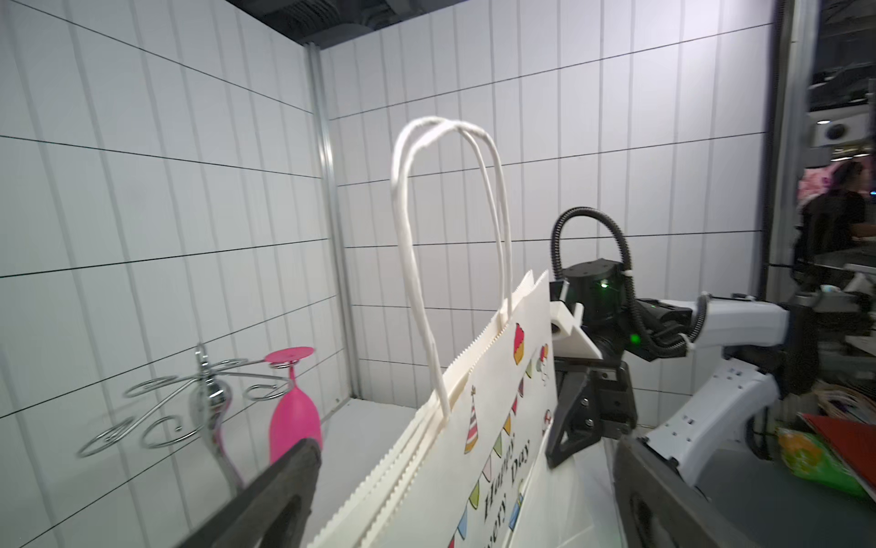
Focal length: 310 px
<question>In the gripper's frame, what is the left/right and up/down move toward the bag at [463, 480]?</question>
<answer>4 millimeters to the right, then 51 millimeters down</answer>
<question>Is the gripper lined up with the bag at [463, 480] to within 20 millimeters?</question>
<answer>No</answer>
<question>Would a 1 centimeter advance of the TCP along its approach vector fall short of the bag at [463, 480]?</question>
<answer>Yes</answer>
